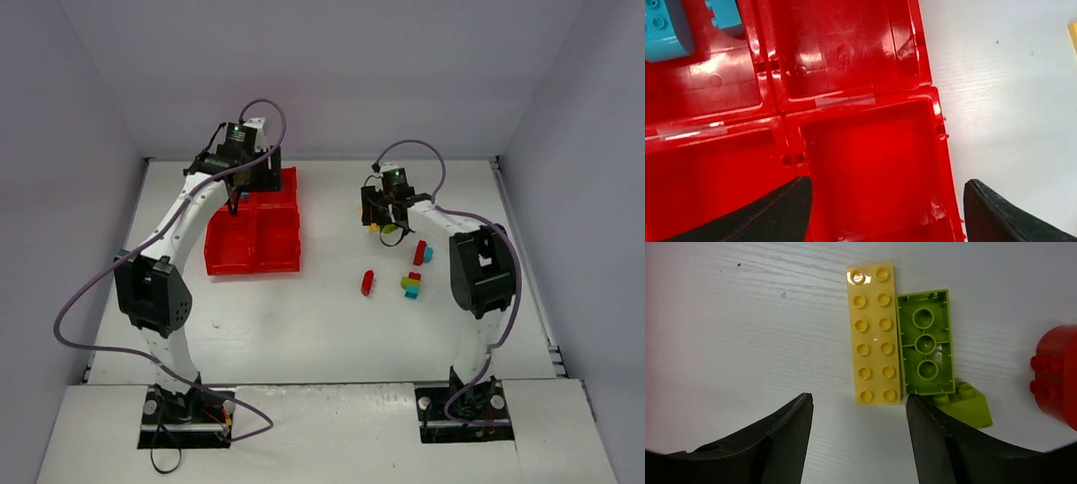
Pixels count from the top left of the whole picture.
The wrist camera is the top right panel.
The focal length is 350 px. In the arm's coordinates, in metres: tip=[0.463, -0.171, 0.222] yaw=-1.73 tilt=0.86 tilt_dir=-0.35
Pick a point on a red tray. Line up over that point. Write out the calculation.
Red tray: at (849, 16)
Where the gripper would land: (850, 154)
Offset right in the image ~ -0.002 m
Offset up in the image ~ 0.130 m
Image right, in the arm's axes = (cos(yaw), sin(yaw)) = (cos(-1.73), sin(-1.73)) = (-0.159, -0.987)
Image up, in the arm's axes = (-sin(yaw), cos(yaw)) = (0.987, -0.159)
Move = offset right * image right + offset up * image up = -0.002 * (-0.159, -0.987) + 0.130 * (0.987, -0.159) = (0.129, -0.019) m
Goal = tip + move = (0.463, -0.171) + (0.129, -0.019) = (0.592, -0.190) m
Length of the move = sqrt(0.129**2 + (-0.019)**2) = 0.130 m
Lined up already (within 0.02 m)? 0.130 >= 0.02, so no
